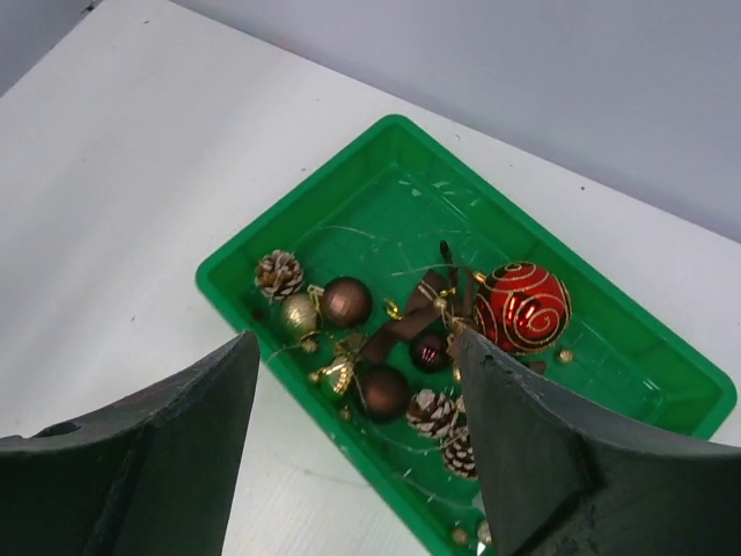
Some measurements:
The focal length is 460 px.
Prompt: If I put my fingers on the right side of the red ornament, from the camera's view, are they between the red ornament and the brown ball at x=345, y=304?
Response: no

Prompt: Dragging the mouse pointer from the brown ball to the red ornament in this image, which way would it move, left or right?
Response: right

